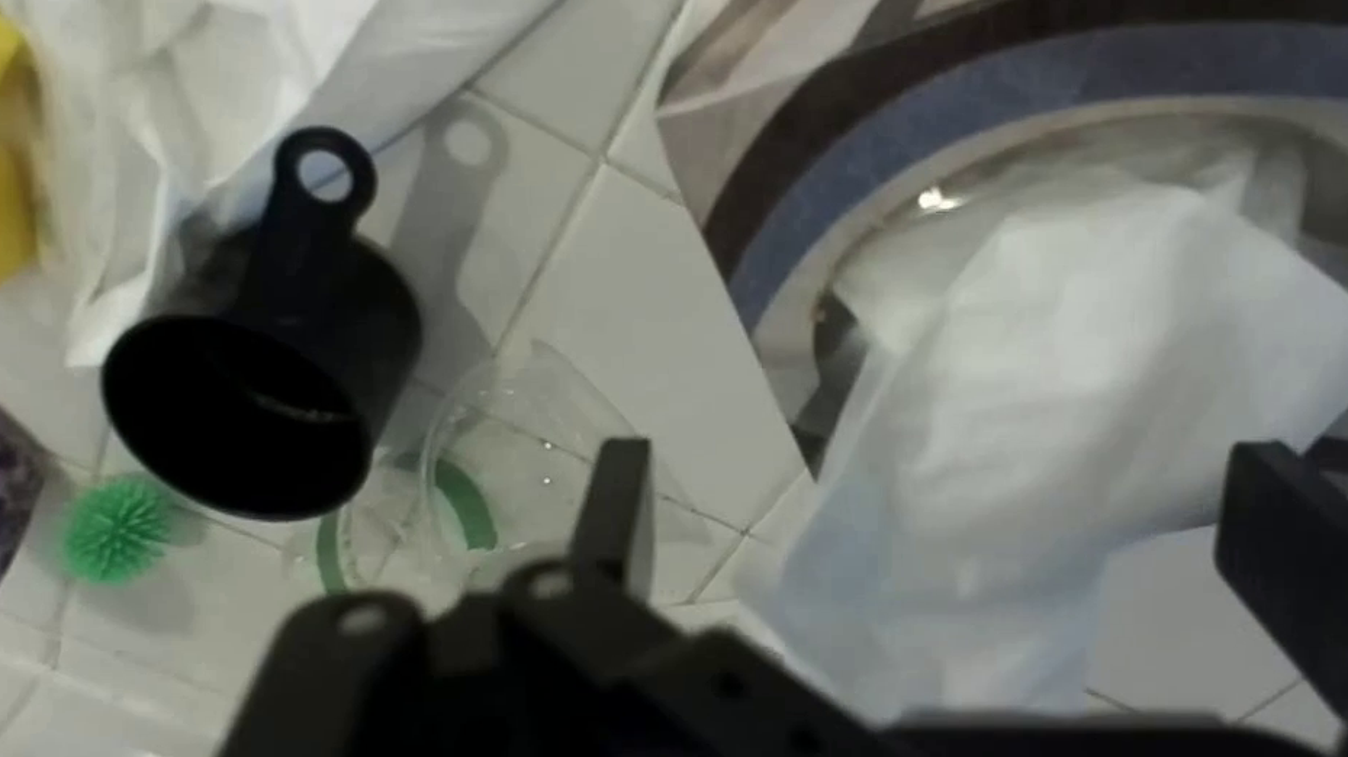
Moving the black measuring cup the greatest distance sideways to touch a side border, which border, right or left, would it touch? Right.
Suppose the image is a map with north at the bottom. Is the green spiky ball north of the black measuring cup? Yes.
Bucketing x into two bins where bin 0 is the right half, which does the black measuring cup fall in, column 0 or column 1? Column 1.
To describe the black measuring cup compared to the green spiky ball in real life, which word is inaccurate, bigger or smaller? Smaller.
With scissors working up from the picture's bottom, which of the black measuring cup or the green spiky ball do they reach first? The green spiky ball.
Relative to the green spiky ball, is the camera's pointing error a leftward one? No.
